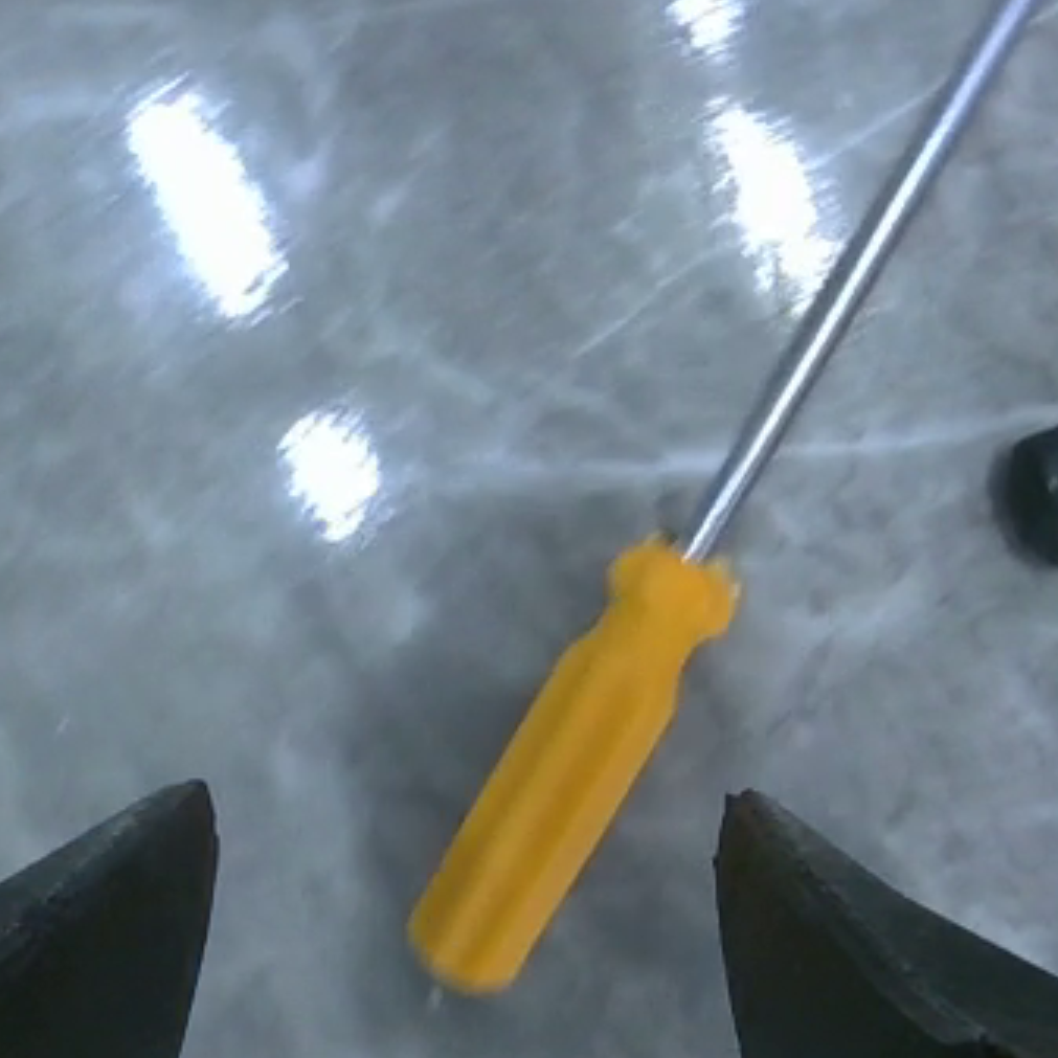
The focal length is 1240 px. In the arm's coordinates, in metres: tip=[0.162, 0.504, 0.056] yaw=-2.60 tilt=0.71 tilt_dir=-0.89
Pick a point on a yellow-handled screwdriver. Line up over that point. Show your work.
Yellow-handled screwdriver: at (598, 717)
Where the gripper would land: (489, 761)
Error right in the picture ≈ 0.015 m
Error up in the picture ≈ 0.008 m
Picture right, in the arm's axes = (cos(yaw), sin(yaw)) = (cos(-2.60), sin(-2.60)) = (-0.857, -0.516)
Picture up, in the arm's axes = (-sin(yaw), cos(yaw)) = (0.516, -0.857)
Move = error right × picture right + error up × picture up = 0.015 × (-0.857, -0.516) + 0.008 × (0.516, -0.857) = (-0.009, -0.015) m
New position = tip + move = (0.162, 0.504) + (-0.009, -0.015) = (0.153, 0.489) m
Distance to move = √((-0.009)² + (-0.015)²) = 0.017 m
Lined up before the move (within 0.02 m)? 0.017 < 0.02, so yes
